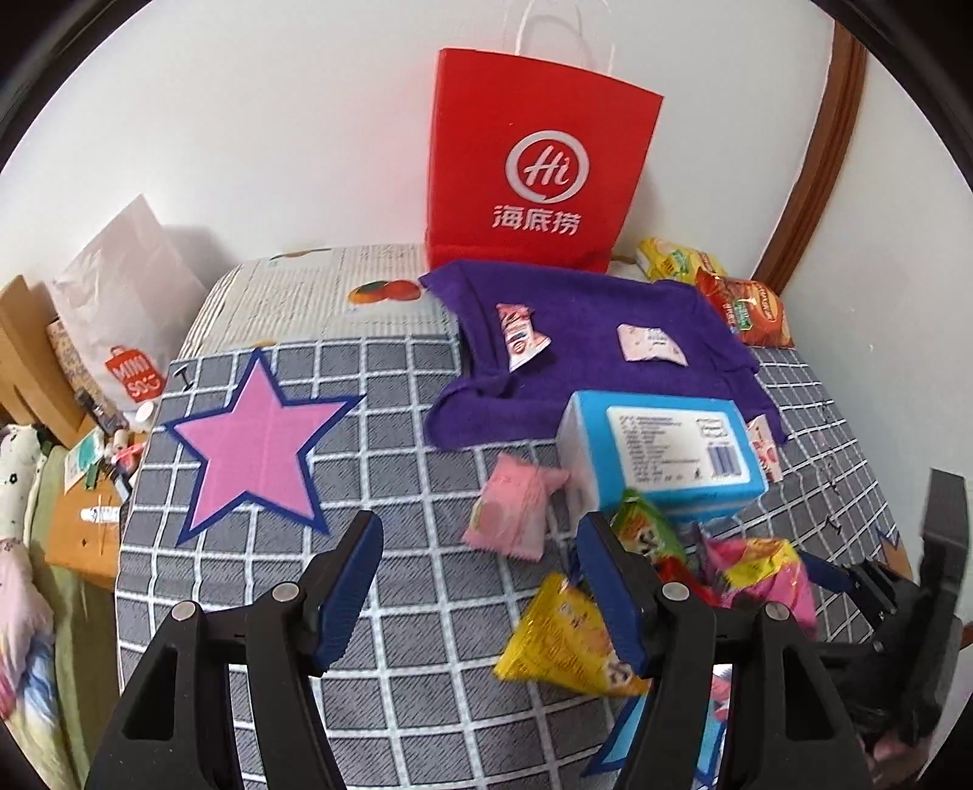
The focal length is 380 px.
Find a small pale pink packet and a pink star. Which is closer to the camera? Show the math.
Small pale pink packet: at (508, 519), depth ≈ 23.3 cm
Pink star: at (251, 445), depth ≈ 25.8 cm
Comparison: 23.3 < 25.8
Closer: small pale pink packet
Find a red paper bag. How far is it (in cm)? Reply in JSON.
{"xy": [539, 149], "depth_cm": 28.8}
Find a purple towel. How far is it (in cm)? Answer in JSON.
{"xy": [579, 308], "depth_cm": 40.2}
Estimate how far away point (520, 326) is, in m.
0.322
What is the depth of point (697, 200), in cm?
46.2
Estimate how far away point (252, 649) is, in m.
0.050
